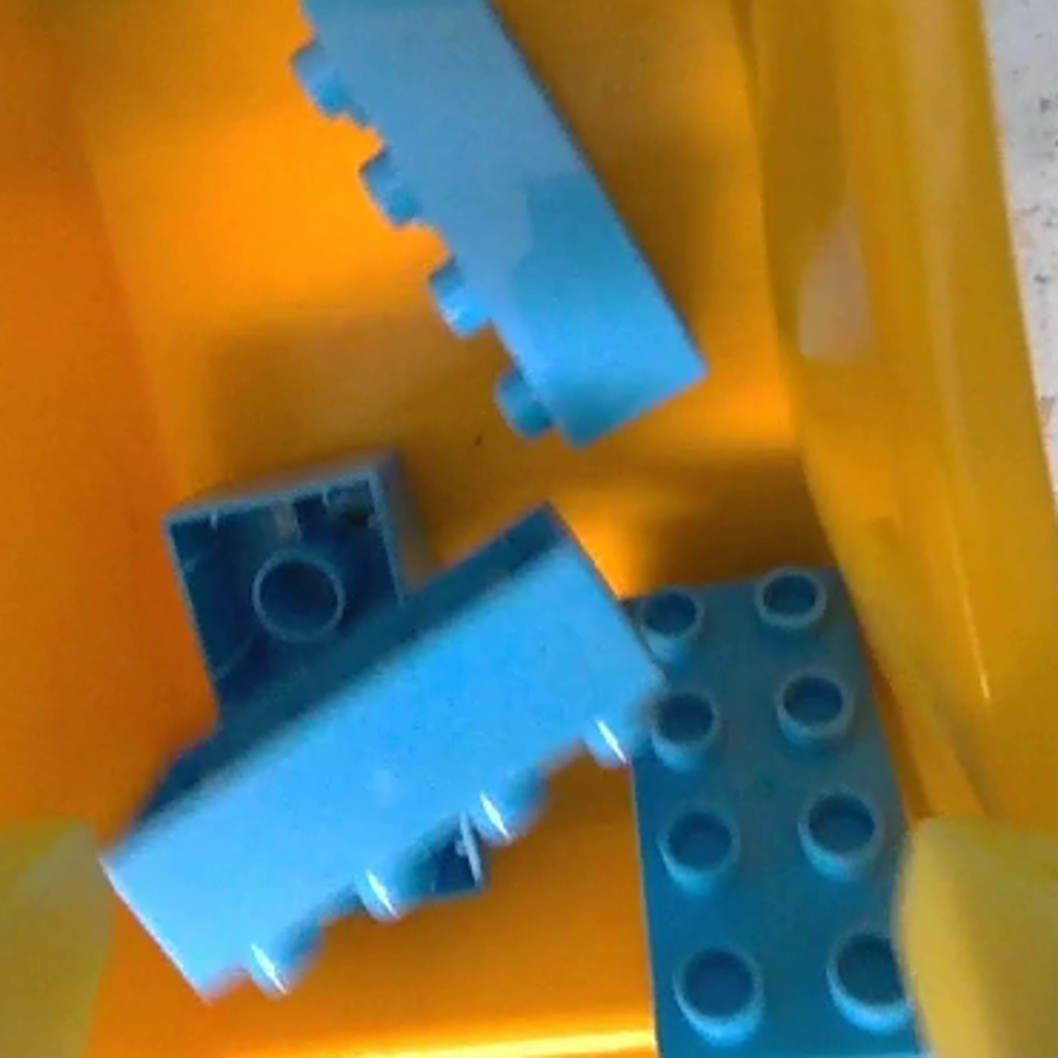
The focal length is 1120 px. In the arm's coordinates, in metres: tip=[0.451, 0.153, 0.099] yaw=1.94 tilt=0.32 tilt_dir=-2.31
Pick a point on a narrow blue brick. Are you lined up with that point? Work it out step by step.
Narrow blue brick: at (433, 719)
Going straight down, the gripper lands at: (537, 739)
Offset right in the image ~ -0.011 m
Offset up in the image ~ 0.002 m
Image right, in the arm's axes = (cos(yaw), sin(yaw)) = (cos(1.94), sin(1.94)) = (-0.361, 0.933)
Image up, in the arm's axes = (-sin(yaw), cos(yaw)) = (-0.933, -0.361)
Move = offset right * image right + offset up * image up = -0.011 * (-0.361, 0.933) + 0.002 * (-0.933, -0.361) = (0.002, -0.011) m
Target = tip + move = (0.451, 0.153) + (0.002, -0.011) = (0.453, 0.142) m
Length of the move = sqrt(0.002**2 + (-0.011)**2) = 0.011 m
Lined up (within 0.02 m)? 0.011 < 0.02, so yes
